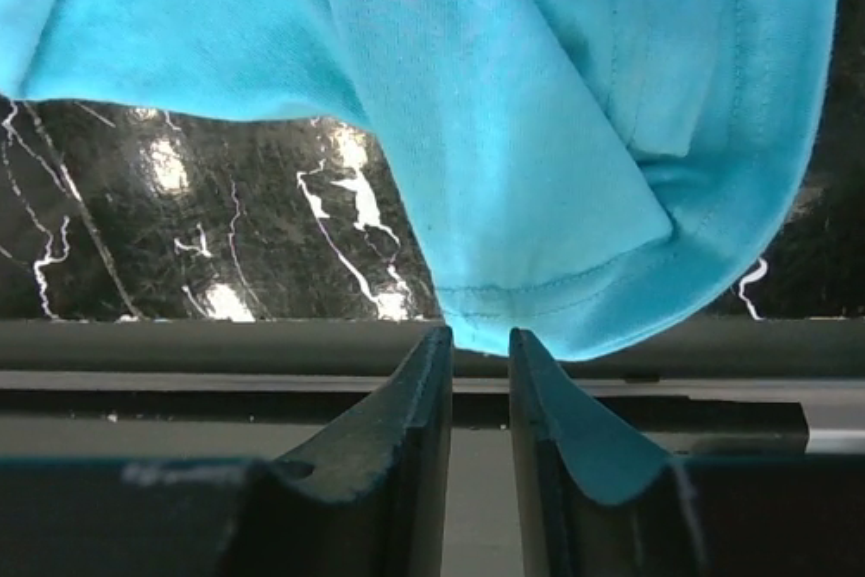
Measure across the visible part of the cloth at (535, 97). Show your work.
Actual size ≈ 16.9 cm
Endpoints: (12, 97), (822, 97)
Apparent size = 822 - 12 = 810 px
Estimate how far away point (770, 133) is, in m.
0.130
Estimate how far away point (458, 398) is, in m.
0.213
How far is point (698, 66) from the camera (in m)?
0.122
